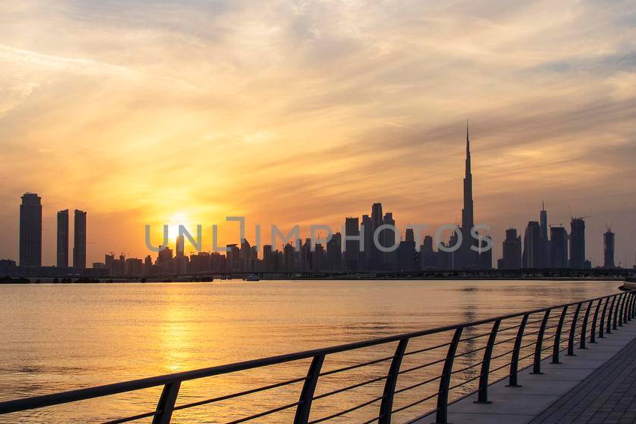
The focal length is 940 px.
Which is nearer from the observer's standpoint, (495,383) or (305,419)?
(305,419)

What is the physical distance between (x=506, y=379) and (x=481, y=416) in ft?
14.3

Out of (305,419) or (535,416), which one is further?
(535,416)

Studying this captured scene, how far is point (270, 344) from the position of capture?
4573 cm

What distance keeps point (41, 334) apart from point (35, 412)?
39082 mm

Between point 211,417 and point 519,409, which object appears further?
point 211,417

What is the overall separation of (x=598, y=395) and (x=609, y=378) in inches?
103

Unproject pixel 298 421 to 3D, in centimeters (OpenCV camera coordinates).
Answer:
(-16, 174, 777)

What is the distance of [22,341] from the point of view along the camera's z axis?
52020 mm

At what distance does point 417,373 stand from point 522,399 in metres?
12.6

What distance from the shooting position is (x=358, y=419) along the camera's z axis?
18.2 m

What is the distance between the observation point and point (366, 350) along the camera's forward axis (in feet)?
114

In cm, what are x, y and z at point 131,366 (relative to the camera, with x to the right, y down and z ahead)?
(-723, 599, 3629)

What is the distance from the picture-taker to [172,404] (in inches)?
237

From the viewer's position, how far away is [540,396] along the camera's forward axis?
48.4 ft

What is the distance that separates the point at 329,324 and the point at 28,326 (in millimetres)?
23595

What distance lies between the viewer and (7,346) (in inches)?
1895

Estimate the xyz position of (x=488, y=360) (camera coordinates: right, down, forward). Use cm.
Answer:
(253, 221, 1391)

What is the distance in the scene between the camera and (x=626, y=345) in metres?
25.0

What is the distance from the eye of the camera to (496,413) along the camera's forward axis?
1300 centimetres

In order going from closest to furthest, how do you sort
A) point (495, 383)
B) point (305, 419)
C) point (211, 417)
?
point (305, 419) < point (495, 383) < point (211, 417)

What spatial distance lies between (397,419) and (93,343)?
36.5m

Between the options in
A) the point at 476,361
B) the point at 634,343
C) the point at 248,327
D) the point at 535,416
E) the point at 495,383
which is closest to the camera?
the point at 535,416
